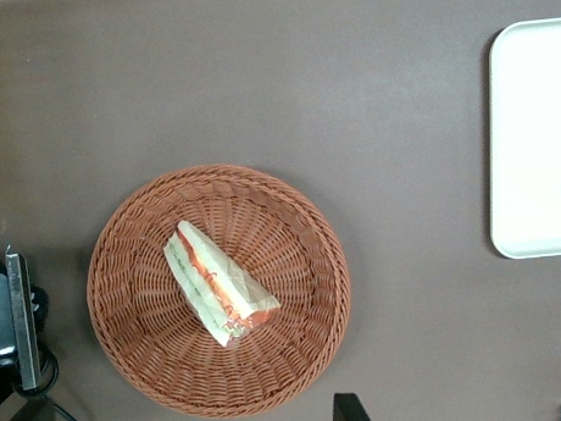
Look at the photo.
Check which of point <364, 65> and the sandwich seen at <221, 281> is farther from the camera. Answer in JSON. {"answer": "point <364, 65>"}
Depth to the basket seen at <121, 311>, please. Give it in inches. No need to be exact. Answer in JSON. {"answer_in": 21}
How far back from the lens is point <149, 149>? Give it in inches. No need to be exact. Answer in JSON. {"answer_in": 22}
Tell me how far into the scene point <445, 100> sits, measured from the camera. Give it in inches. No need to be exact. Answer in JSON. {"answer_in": 22}
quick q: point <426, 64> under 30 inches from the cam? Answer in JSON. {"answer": true}
